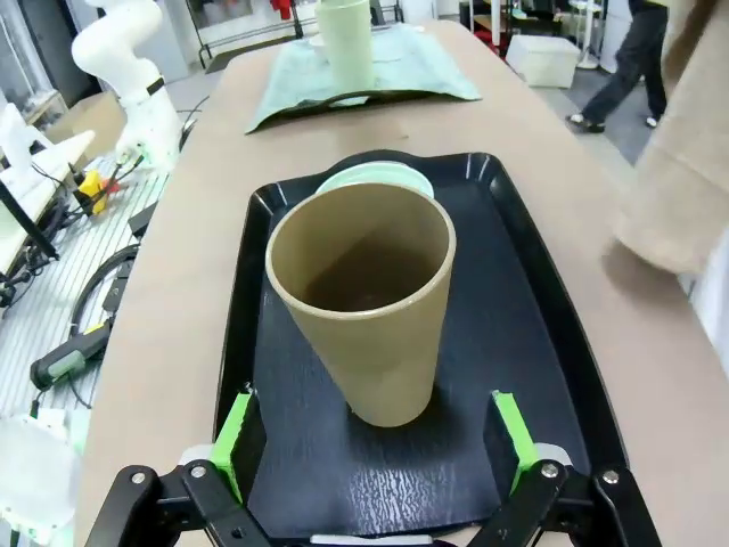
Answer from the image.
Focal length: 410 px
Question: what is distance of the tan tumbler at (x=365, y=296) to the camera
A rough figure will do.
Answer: 11in

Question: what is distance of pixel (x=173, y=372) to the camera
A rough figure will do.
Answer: 14in

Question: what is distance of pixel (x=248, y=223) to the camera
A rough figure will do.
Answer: 17in

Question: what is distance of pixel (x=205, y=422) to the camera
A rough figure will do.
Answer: 12in

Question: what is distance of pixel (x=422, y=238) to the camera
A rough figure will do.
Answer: 9in

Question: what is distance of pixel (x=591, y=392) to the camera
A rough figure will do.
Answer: 10in

